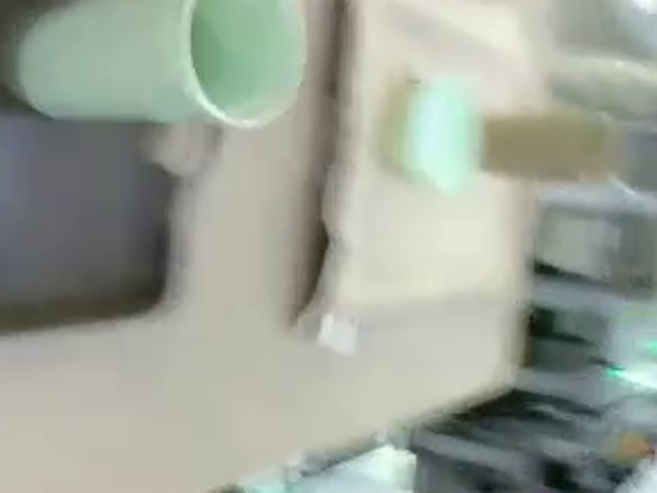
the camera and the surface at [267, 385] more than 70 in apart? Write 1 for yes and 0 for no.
0
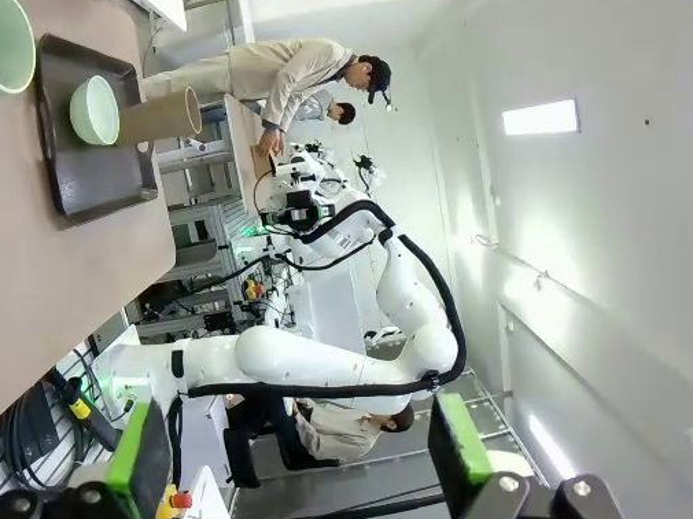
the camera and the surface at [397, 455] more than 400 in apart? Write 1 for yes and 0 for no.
0
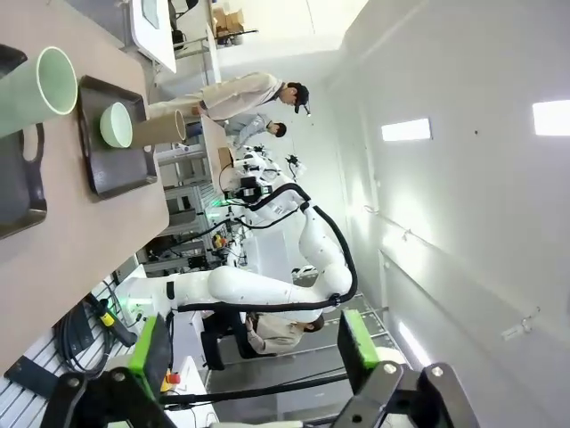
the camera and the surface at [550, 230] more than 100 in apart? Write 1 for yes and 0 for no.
0
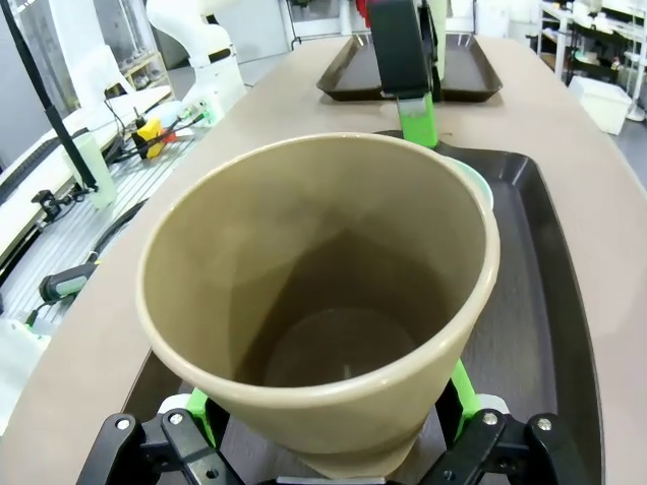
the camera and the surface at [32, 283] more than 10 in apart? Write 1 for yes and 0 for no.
1
